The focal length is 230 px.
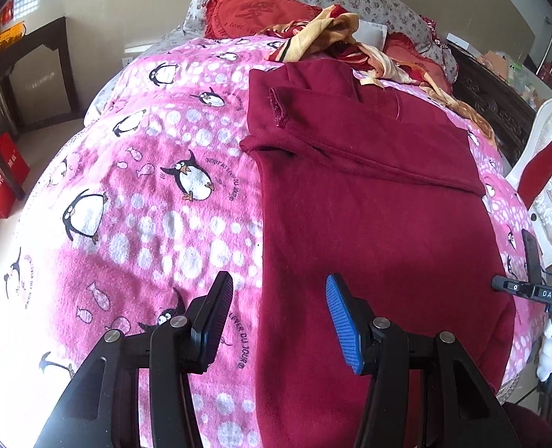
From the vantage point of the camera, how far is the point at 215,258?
17.8cm

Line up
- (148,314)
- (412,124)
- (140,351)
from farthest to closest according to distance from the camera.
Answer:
(412,124) > (148,314) > (140,351)

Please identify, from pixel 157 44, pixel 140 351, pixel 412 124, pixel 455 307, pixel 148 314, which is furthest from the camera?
pixel 157 44

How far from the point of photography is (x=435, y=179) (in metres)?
0.262

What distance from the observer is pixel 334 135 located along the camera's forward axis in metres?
0.246

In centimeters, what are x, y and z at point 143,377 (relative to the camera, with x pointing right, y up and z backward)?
(-8.9, -10.2, -11.2)

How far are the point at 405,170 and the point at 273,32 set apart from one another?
42.8 cm

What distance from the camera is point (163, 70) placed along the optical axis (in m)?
0.291

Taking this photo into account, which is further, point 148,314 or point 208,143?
point 208,143

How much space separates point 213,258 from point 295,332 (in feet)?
0.276

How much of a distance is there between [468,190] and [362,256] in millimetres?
244

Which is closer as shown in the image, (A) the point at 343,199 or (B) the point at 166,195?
(B) the point at 166,195

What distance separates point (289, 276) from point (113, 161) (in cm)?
20.2

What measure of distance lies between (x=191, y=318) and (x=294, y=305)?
0.096 m

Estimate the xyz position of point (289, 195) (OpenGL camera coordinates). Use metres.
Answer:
(0.012, 0.026, -0.212)

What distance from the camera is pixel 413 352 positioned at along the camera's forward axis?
0.063 m

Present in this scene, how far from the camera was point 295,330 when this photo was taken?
151 mm

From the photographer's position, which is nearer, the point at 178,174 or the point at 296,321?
the point at 296,321

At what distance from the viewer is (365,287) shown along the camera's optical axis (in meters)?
0.180

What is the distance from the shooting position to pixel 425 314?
0.565 ft

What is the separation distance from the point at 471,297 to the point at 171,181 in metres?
0.341

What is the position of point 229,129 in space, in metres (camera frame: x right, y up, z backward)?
(-0.054, 0.110, -0.252)

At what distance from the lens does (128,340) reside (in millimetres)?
67
